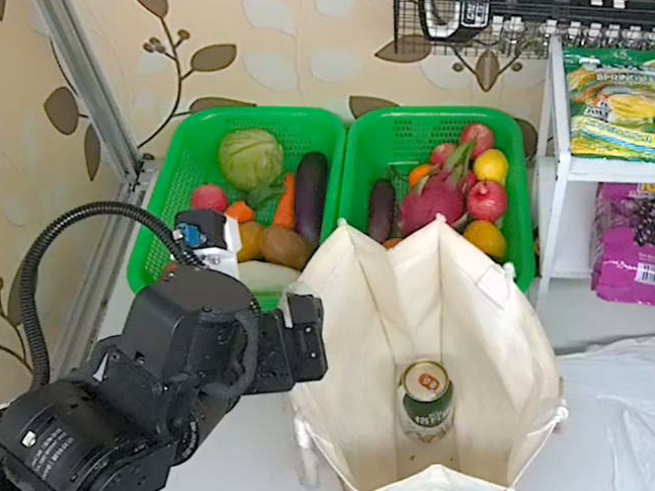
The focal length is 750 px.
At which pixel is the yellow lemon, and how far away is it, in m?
(490, 164), 1.125 m
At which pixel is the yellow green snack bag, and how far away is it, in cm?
(624, 101), 78.1 cm
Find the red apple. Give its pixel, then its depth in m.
(487, 199), 1.078 m
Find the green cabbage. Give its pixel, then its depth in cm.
(252, 157), 112.9 cm
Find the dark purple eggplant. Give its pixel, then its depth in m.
(314, 172), 1.164 m
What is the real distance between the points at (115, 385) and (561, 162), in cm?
46.6
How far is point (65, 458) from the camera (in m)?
0.40
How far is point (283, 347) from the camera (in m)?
0.56
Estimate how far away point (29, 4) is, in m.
1.00
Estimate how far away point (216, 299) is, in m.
0.45
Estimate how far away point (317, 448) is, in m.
0.63
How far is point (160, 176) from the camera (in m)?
1.09
